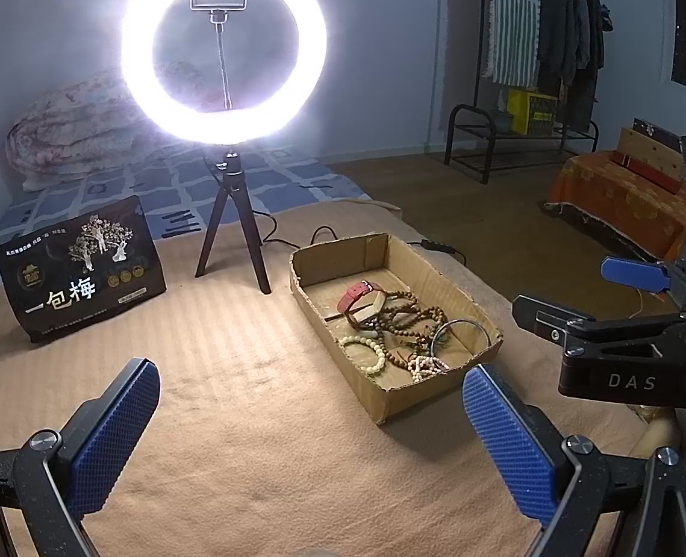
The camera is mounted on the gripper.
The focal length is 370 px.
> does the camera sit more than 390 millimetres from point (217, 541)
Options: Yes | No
No
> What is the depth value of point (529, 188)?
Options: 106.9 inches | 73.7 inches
73.7 inches
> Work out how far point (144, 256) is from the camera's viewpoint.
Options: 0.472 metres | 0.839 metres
0.472 metres
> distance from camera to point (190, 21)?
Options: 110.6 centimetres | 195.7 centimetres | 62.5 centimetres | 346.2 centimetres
110.6 centimetres
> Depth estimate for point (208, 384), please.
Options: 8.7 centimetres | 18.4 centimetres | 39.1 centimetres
39.1 centimetres
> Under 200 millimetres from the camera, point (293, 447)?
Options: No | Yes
No
